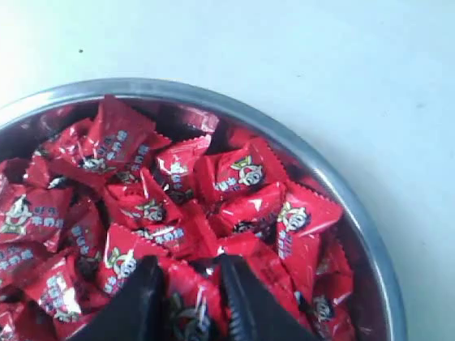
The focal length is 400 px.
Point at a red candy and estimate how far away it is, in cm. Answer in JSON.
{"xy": [176, 161], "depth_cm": 18.9}
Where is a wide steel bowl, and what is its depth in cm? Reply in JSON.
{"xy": [376, 309], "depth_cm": 17.2}
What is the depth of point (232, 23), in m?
0.205
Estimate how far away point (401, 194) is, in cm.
20.3
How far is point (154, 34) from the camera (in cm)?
20.7
